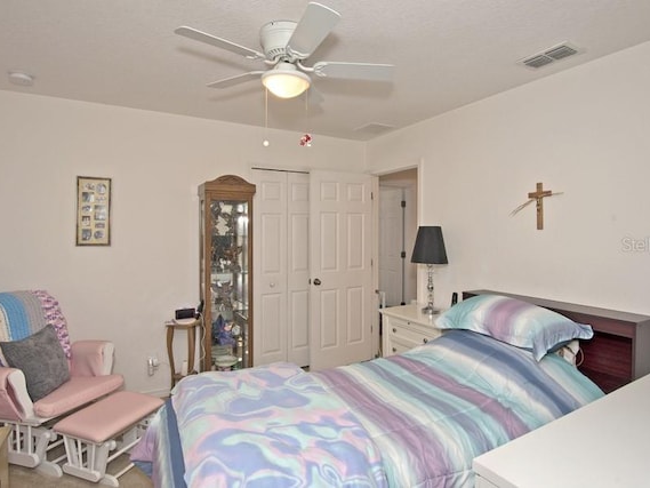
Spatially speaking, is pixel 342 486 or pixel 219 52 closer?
pixel 342 486

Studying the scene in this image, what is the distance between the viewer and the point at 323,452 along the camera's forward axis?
131 cm

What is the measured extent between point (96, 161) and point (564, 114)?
3614 mm

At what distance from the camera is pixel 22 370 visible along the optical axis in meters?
2.46

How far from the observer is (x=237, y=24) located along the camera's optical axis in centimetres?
199

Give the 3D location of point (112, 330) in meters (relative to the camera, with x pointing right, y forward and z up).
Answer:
(-1.84, 3.39, -0.75)

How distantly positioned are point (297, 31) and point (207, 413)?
160 cm

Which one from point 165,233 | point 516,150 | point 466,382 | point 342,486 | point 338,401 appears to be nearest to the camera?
point 342,486

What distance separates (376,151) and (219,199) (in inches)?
74.2

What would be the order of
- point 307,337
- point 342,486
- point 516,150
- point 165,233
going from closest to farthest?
point 342,486 < point 516,150 < point 165,233 < point 307,337

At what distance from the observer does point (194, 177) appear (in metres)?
3.70

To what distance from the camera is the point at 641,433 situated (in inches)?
46.5

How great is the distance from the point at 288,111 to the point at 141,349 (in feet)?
8.23

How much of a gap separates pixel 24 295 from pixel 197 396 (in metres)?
1.95

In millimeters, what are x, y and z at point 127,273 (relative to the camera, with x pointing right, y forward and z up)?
(-1741, 3439, -262)

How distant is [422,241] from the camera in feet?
10.9

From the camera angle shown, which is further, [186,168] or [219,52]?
[186,168]

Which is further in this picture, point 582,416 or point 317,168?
point 317,168

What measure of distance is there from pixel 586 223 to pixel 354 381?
178 centimetres

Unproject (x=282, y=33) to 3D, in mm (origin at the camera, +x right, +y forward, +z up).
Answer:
(-202, 1853, 1007)

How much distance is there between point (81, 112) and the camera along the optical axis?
3232 millimetres

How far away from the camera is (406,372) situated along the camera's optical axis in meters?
2.19

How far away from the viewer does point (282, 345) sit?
4.11 meters
